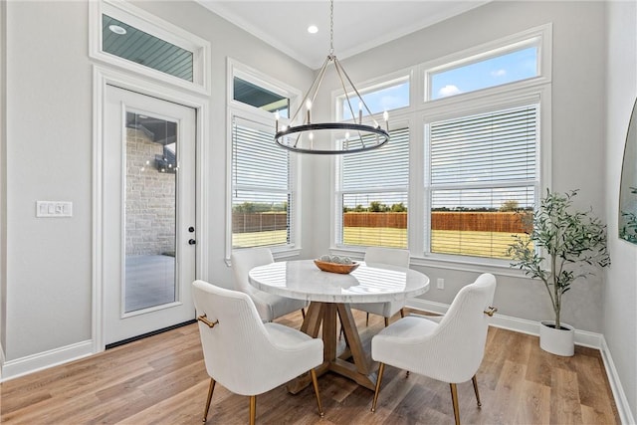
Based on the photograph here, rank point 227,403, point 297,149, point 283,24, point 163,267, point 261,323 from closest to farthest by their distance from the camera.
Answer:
point 261,323
point 227,403
point 297,149
point 163,267
point 283,24

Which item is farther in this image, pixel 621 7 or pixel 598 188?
pixel 598 188

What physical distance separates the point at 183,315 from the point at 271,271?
4.95 feet

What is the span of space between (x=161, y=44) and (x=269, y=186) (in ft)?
6.36

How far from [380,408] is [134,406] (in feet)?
4.86

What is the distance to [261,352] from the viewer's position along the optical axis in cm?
143

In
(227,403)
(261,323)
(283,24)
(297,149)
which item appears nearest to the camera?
(261,323)

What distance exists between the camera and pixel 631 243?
171 centimetres

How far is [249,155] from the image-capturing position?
12.7 ft

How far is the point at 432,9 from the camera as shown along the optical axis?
11.1 ft

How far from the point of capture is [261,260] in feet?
9.69

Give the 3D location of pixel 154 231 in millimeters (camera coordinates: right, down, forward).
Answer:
(-1588, 183, 2973)

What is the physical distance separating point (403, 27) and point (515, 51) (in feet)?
4.20

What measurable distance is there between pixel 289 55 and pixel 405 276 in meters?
3.50

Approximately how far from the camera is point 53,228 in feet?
7.57

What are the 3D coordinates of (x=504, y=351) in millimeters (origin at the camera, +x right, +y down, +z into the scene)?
(1585, 1190, 2617)

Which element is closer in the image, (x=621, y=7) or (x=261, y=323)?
(x=261, y=323)

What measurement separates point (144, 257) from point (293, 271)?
1.58 m

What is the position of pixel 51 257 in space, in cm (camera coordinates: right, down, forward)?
(-201, 34, 230)

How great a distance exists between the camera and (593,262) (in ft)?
8.69

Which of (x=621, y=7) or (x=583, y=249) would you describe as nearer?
(x=621, y=7)

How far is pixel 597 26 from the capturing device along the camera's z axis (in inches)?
105

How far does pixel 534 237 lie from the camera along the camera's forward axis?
2719mm
